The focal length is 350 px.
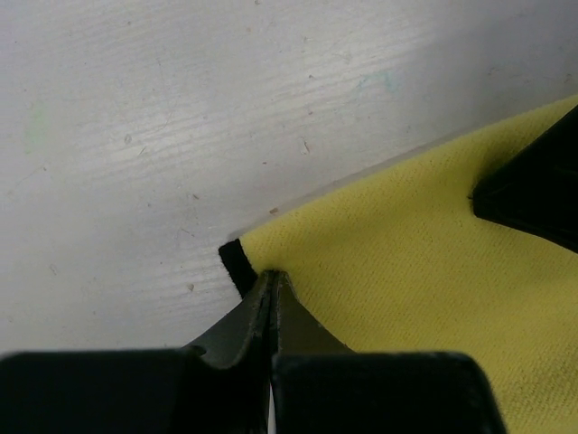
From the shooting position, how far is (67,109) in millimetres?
142

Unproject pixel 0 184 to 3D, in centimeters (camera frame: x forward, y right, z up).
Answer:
(14.8, -12.5, 1.5)

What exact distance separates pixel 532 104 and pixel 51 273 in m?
0.215

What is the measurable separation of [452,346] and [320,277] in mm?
64

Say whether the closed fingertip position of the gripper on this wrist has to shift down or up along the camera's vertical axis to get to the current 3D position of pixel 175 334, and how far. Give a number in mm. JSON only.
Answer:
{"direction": "down", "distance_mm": 28}

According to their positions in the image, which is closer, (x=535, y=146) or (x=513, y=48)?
(x=535, y=146)

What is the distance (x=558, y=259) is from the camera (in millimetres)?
140

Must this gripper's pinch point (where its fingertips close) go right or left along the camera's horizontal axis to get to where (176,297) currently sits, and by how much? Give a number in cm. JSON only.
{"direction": "left", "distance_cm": 4.4}

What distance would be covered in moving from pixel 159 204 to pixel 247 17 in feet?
0.271

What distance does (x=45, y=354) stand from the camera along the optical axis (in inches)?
1.32

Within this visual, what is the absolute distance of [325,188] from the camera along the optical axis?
0.146 m

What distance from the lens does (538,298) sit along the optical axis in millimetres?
143

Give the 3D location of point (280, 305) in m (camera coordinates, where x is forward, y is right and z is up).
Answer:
(0.105, -0.004, -0.025)

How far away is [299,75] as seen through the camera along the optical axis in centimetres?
13.8

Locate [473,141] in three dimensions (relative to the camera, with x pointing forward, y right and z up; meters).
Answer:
(0.135, 0.069, 0.030)

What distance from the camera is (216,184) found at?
0.480 ft

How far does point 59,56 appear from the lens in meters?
0.138

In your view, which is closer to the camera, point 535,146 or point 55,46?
point 535,146

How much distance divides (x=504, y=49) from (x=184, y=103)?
0.127 metres

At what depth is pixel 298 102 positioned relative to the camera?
0.459 ft

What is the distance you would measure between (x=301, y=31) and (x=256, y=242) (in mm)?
84

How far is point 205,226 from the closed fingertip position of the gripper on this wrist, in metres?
0.037

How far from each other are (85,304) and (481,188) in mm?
175

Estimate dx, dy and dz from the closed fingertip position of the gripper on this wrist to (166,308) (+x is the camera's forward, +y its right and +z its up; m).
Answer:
(0.009, -0.049, -0.015)

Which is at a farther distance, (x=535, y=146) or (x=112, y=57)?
(x=112, y=57)
